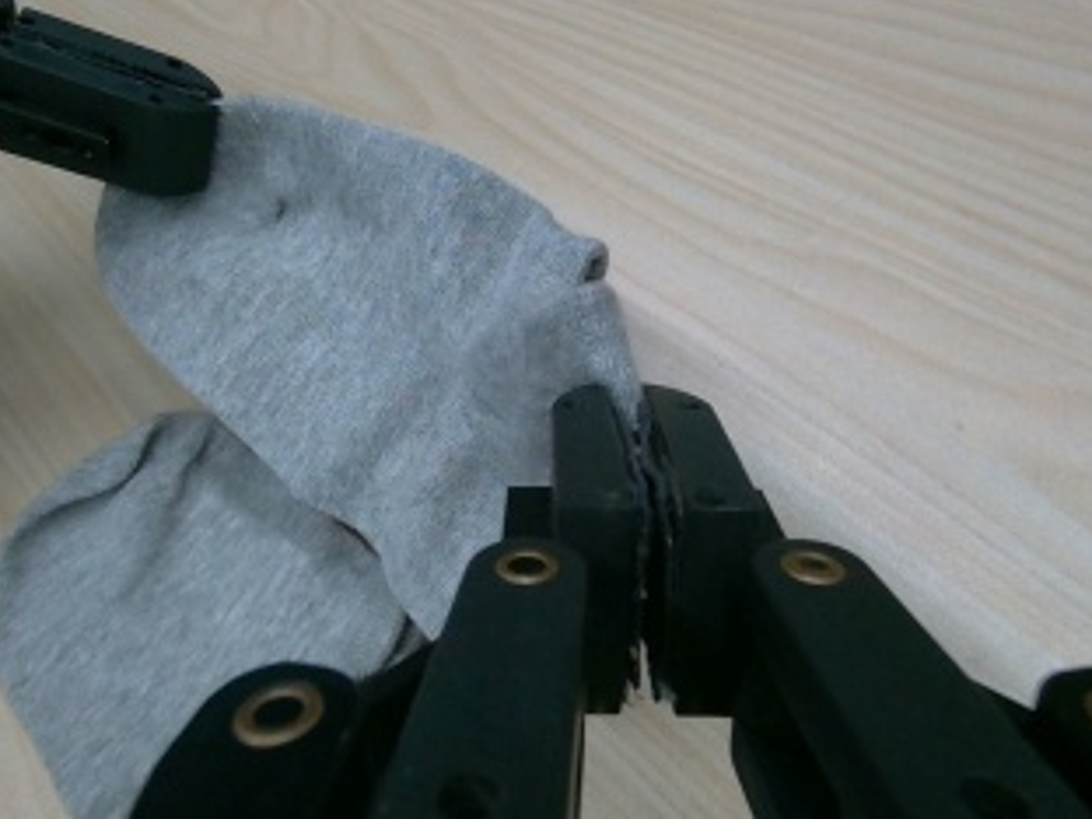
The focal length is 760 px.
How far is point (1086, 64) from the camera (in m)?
0.215
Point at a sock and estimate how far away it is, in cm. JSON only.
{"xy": [372, 302], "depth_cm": 16.5}
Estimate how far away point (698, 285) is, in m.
0.201
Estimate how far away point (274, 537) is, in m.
0.180
